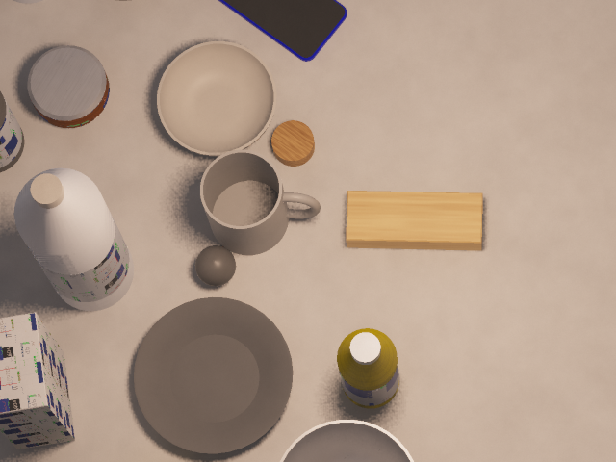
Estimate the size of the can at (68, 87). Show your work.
Actual size ≈ 8.8 cm
Opposite edges: (52, 49), (84, 125)
Apparent size = √((84 − 52)² + (125 − 49)²) = 82 px
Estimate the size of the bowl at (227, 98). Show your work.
Actual size ≈ 12.6 cm
Opposite edges: (157, 98), (275, 98)
Apparent size = 275 − 157 = 118 px
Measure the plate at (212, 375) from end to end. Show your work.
Actual size ≈ 16.4 cm
Opposite edges: (157, 431), (268, 320)
Apparent size = √((268 − 157)² + (431 − 320)²) = 157 px
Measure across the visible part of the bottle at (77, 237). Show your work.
Actual size ≈ 8.5 cm
Opposite edges: (35, 259), (113, 220)
Apparent size = √((113 − 35)² + (259 − 220)²) = 87 px
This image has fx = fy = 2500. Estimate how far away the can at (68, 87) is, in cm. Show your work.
Depth = focal length × actual size / apparent size = 2500 × 8.8 / 82 = 268.3 cm
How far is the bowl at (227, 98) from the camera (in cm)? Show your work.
Depth = focal length × actual size / apparent size = 2500 × 12.6 / 118 = 266.9 cm
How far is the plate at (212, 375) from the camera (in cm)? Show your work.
Depth = focal length × actual size / apparent size = 2500 × 16.4 / 157 = 261.1 cm
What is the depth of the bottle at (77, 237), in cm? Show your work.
Depth = focal length × actual size / apparent size = 2500 × 8.5 / 87 = 244.3 cm
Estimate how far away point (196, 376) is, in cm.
260.9
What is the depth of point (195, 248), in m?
2.650
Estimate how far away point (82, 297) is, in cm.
258.2
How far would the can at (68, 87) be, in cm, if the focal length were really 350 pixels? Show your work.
Depth = focal length × actual size / apparent size = 350 × 8.8 / 82 = 37.6 cm
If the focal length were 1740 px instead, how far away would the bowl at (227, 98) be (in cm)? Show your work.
Depth = focal length × actual size / apparent size = 1740 × 12.6 / 118 = 185.8 cm
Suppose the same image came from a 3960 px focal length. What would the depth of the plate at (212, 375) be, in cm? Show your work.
Depth = focal length × actual size / apparent size = 3960 × 16.4 / 157 = 413.7 cm
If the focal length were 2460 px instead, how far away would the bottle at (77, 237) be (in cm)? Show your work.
Depth = focal length × actual size / apparent size = 2460 × 8.5 / 87 = 240.3 cm
